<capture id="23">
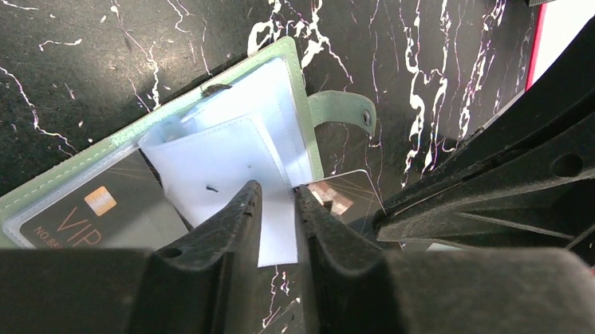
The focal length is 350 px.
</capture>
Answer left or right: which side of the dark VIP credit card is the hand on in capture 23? right
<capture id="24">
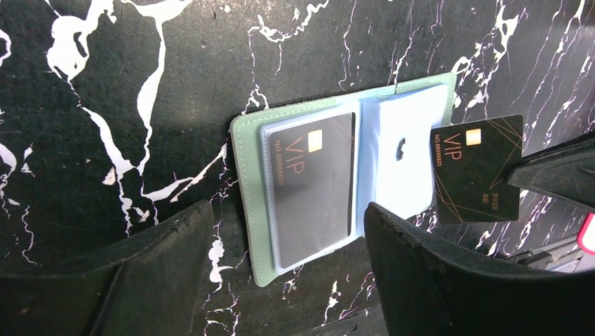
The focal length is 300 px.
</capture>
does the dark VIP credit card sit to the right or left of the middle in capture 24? right
